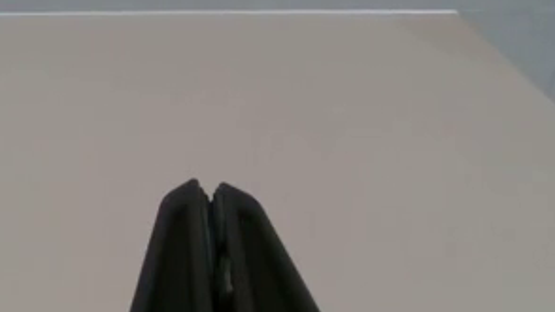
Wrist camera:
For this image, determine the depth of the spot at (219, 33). The range from the camera to the spot at (219, 33) is 691 millimetres.
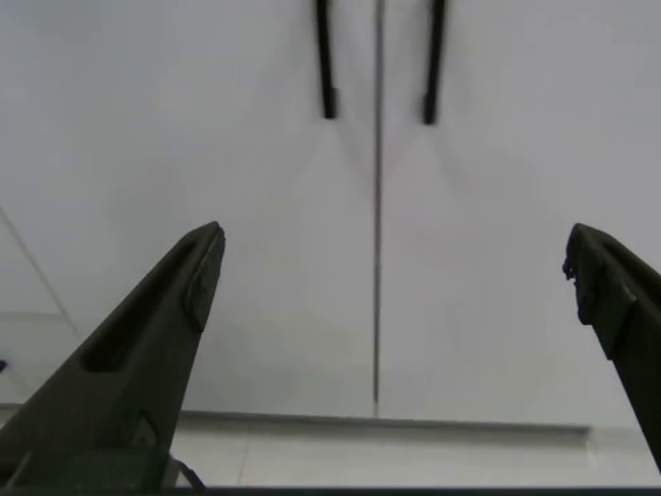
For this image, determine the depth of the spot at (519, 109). The range from the camera to the spot at (519, 109) is 351 millimetres.
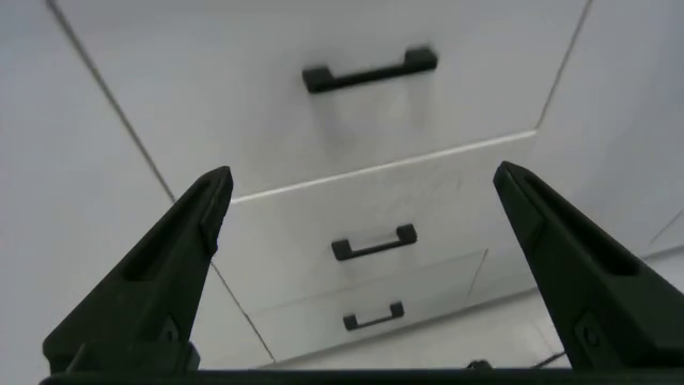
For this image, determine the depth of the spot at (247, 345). The range from the camera to the spot at (247, 345) is 525 millimetres.
